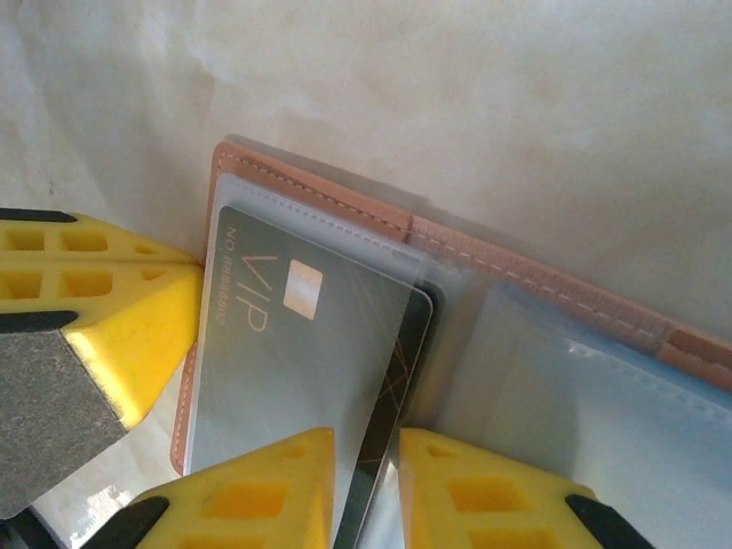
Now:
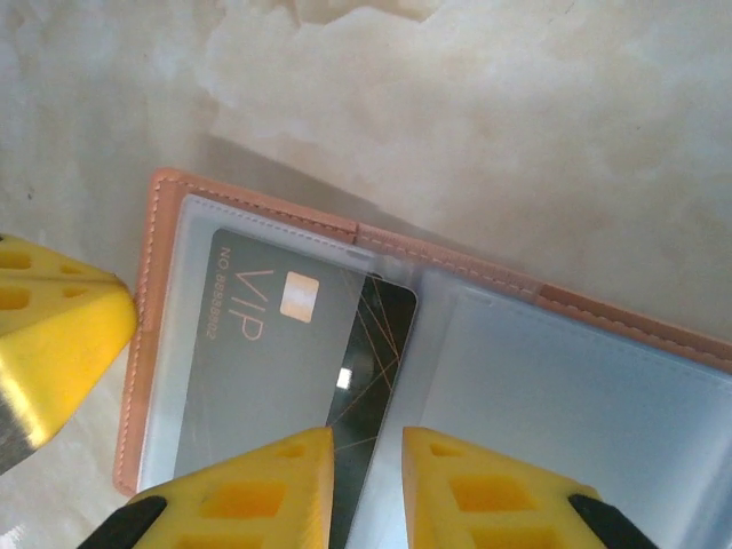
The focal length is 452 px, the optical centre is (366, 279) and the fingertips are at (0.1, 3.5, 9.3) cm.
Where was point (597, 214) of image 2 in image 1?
[716, 208]
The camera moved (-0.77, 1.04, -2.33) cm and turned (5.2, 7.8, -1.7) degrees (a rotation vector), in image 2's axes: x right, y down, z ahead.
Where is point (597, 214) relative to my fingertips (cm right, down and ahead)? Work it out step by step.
Same point in image 1: (716, 208)
Lens distortion: small
Without the rotation = (716, 208) rotated by (-5.2, -7.8, 1.7) degrees = (625, 262)
Disparity in y = 262 - 214 = 48 px
Pixels from centre = 262 - 279 = -17 px
Depth = (focal length * move down - pixels from centre * move ahead) / disparity = (452 * 1.04 - (-17) * (-2.33)) / 48 = (470.08 - 39.61) / 48 = 430.47 / 48 = 9.0 cm
Right of the camera = (x - centre x) * depth / focal length = (597 - 366) * 9.0 / 452 = 4.6 cm
Down from the camera = (y - centre y) * depth / focal length = (214 - 279) * 9.0 / 452 = -1.3 cm
Offset = (right, down, depth) - fingertips = (4.6, -1.3, 9.0) - (0.1, 3.5, 9.3) = (4.5, -4.8, -0.3) cm
If I closed now, would that point be between the fingertips? no
